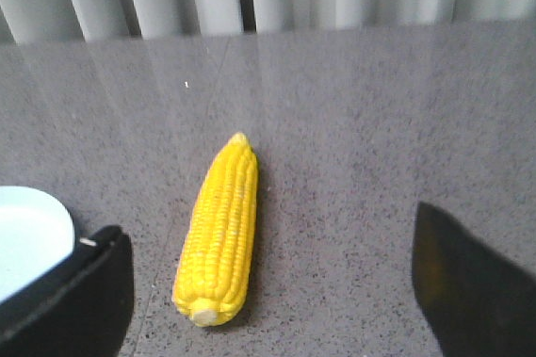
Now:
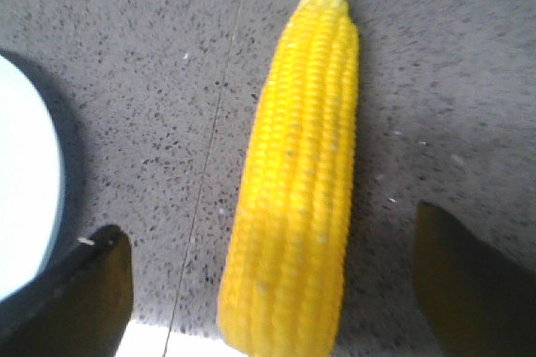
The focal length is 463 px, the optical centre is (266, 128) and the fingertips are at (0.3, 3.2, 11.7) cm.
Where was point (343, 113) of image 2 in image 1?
[247, 185]
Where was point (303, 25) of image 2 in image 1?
[225, 151]
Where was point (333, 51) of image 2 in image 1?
[241, 159]
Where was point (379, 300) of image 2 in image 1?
[278, 297]
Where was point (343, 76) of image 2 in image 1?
[246, 170]
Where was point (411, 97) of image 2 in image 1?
[292, 194]
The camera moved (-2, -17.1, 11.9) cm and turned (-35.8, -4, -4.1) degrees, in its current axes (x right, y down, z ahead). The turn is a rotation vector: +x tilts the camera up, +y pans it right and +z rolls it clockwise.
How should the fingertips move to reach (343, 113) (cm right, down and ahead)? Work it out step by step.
In image 1: (247, 185)
Lens distortion: small
Without the rotation = (247, 185) rotated by (35.8, 4, 4.1) degrees = (287, -127)
Shift in y = -127 − 113 = -240 px
Pixels from centre = -127 − 128 = -255 px
Depth = (focal length × move down − pixels from centre × move ahead) / shift = (463 × (-17.1) − (-255) × 11.9) / (-240) = (-7917.3 − (-3034.5)) / (-240) = -4882.8 / (-240) = 20.3 cm
Right of the camera = (x − centre x) × depth / focal length = (343 − 266) × 20.3 / 463 = 3.4 cm
Down from the camera = (y − centre y) × depth / focal length = (113 − 128) × 20.3 / 463 = -0.7 cm
Offset = (right, down, depth) − fingertips = (3.4, -0.7, 20.3) − (0.3, 3.2, 11.7) = (3.1, -3.9, 8.6) cm
Between the fingers? no
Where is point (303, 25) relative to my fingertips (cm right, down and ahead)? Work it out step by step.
In image 1: (225, 151)
Lens distortion: small
Without the rotation = (225, 151) rotated by (35.8, 4, 4.1) degrees = (264, -174)
Shift in y = -174 − 25 = -199 px
Pixels from centre = -174 − 128 = -302 px
Depth = (focal length × move down − pixels from centre × move ahead) / shift = (463 × (-17.1) − (-302) × 11.9) / (-199) = (-7917.3 − (-3593.8)) / (-199) = -4323.5 / (-199) = 21.7 cm
Right of the camera = (x − centre x) × depth / focal length = (303 − 266) × 21.7 / 463 = 1.7 cm
Down from the camera = (y − centre y) × depth / focal length = (25 − 128) × 21.7 / 463 = -4.8 cm
Offset = (right, down, depth) − fingertips = (1.7, -4.8, 21.7) − (0.3, 3.2, 11.7) = (1.4, -8.0, 10.0) cm
Between the fingers? no
